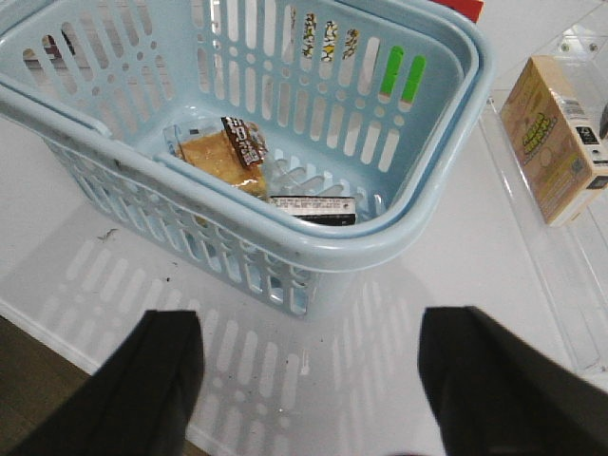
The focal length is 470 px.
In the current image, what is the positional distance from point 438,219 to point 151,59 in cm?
31.6

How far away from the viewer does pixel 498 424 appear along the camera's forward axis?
2.96 inches

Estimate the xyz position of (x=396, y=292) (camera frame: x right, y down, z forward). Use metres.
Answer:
(0.085, 0.067, 0.418)

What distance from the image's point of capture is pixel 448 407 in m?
0.091

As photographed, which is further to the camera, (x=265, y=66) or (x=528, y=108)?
(x=528, y=108)

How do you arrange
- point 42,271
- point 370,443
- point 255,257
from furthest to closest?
point 42,271
point 370,443
point 255,257

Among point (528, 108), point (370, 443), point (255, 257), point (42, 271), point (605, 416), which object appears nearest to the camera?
point (605, 416)

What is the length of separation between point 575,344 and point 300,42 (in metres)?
0.347

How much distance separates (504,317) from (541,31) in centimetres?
44.1

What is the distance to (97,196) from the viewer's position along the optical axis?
1.318ft

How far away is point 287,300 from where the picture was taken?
0.360 meters

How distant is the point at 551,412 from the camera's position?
2.81 inches

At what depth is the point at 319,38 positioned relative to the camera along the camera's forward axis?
385 millimetres

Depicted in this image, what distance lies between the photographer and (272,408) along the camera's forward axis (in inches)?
14.09

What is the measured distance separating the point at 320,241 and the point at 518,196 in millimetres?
340

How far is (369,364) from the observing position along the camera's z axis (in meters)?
0.381

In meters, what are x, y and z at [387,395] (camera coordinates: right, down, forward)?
(0.067, 0.140, 0.369)

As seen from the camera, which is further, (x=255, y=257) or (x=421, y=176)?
(x=255, y=257)

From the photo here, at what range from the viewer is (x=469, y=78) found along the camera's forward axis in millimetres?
302

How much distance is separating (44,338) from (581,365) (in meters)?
0.439

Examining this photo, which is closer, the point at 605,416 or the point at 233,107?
the point at 605,416

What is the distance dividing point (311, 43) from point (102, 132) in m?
0.207

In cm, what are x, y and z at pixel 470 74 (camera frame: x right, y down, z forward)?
(10.9, -9.2, 30.4)
